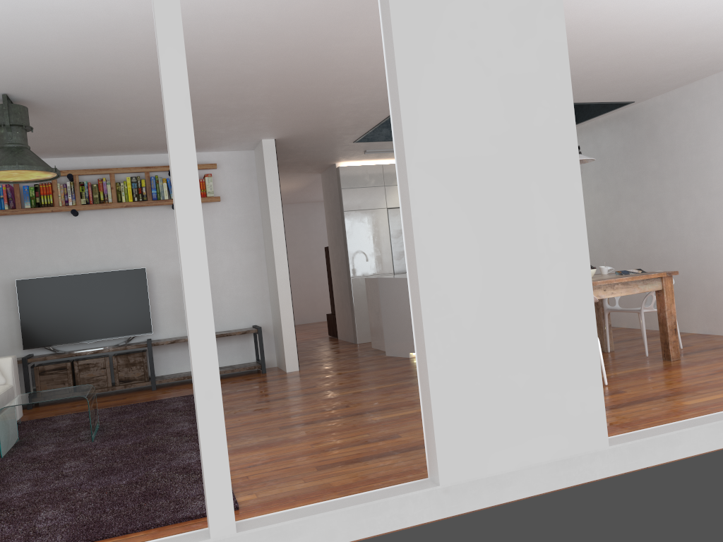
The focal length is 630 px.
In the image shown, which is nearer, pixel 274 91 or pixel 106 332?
pixel 274 91

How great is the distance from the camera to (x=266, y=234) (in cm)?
700

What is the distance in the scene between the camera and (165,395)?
6.05 metres

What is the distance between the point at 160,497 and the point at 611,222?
6136 mm

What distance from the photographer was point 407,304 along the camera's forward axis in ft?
22.2

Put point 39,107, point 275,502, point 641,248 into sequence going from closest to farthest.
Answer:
point 275,502, point 39,107, point 641,248

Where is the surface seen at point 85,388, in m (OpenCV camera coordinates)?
(-2.05, 0.87, 4.65)

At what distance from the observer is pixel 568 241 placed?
2609 millimetres

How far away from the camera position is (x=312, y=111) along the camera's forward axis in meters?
5.76

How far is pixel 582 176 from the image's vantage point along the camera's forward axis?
7.84m

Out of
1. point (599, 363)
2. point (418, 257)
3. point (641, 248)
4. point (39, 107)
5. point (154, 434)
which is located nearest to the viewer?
point (418, 257)

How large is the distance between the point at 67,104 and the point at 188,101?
320 centimetres

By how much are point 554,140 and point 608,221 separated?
5.33m

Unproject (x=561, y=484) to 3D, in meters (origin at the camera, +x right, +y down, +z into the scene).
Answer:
(0.86, 0.91, 2.68)

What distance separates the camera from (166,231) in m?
6.87

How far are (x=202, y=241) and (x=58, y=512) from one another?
175 cm

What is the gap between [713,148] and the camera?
602 cm

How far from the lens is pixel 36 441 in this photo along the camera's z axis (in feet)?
14.9

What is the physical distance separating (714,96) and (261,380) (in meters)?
5.20

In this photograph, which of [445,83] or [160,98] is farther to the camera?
[160,98]

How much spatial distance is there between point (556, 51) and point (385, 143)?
5.07 meters

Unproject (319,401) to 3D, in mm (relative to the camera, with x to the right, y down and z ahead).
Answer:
(-337, 1046, 5026)

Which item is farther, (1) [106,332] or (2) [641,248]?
(2) [641,248]
